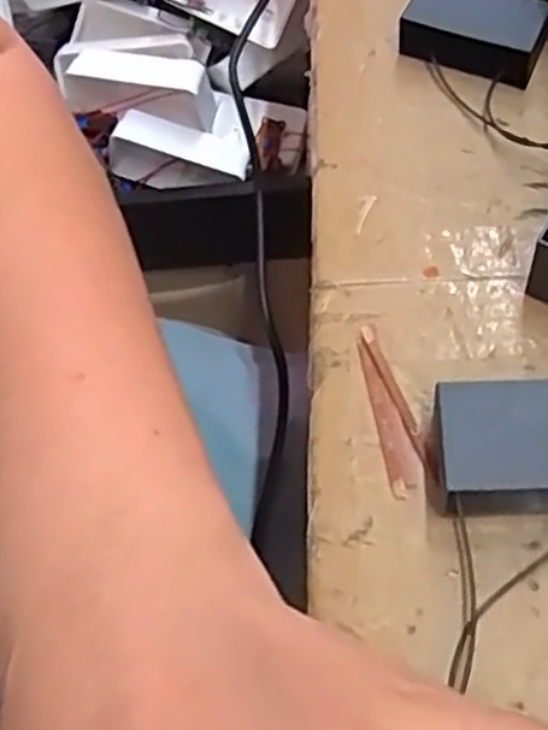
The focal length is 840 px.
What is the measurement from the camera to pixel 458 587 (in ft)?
0.692

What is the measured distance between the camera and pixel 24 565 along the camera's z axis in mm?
186

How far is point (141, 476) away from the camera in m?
0.196

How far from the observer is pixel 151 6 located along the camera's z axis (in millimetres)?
564

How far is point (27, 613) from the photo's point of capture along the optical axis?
182 millimetres

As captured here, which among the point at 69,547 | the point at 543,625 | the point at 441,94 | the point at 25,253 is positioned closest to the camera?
the point at 69,547

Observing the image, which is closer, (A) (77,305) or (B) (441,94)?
(A) (77,305)

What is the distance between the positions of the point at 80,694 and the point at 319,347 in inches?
4.31

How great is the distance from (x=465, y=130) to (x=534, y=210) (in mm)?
40

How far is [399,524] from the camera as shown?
0.720 ft

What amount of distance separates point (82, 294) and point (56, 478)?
5.4 cm

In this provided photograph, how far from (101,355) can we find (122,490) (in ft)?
0.120

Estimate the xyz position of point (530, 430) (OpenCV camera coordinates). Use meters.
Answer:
(0.063, 0.016, 0.206)

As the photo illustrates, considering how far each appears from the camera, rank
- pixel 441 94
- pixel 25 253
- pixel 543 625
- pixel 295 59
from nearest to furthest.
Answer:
pixel 543 625 → pixel 25 253 → pixel 441 94 → pixel 295 59

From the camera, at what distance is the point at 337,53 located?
292 millimetres

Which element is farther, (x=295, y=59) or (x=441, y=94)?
(x=295, y=59)

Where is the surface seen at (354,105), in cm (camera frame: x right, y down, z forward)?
(2.8, -9.1, 28.2)

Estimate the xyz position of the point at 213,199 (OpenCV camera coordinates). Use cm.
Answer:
(-3.8, -10.6, 53.3)

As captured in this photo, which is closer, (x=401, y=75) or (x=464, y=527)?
(x=464, y=527)

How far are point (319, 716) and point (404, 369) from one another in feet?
0.342

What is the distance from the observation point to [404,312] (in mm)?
246

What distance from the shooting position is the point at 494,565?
0.213 meters
